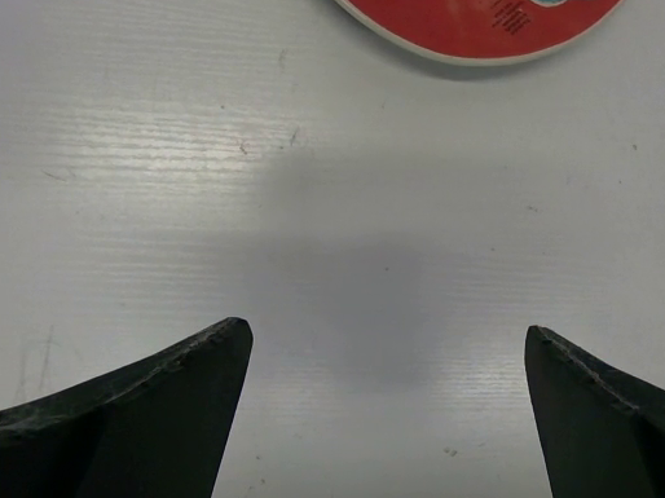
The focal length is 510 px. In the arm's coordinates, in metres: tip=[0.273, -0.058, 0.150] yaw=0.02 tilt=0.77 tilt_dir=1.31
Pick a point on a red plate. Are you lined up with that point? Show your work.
Red plate: at (458, 13)
Going straight down, the gripper lands at: (331, 271)
Offset right in the image ≈ 0.059 m
Offset up in the image ≈ 0.128 m
Image right, in the arm's axes = (cos(yaw), sin(yaw)) = (cos(0.02), sin(0.02)) = (1.000, 0.020)
Image up, in the arm's axes = (-sin(yaw), cos(yaw)) = (-0.020, 1.000)
Move = offset right × image right + offset up × image up = 0.059 × (1.000, 0.020) + 0.128 × (-0.020, 1.000) = (0.056, 0.129) m
New position = tip + move = (0.273, -0.058) + (0.056, 0.129) = (0.329, 0.071) m
Length of the move = √(0.056² + 0.129²) = 0.141 m
Lined up (within 0.02 m)? 0.141 ≥ 0.02, so no
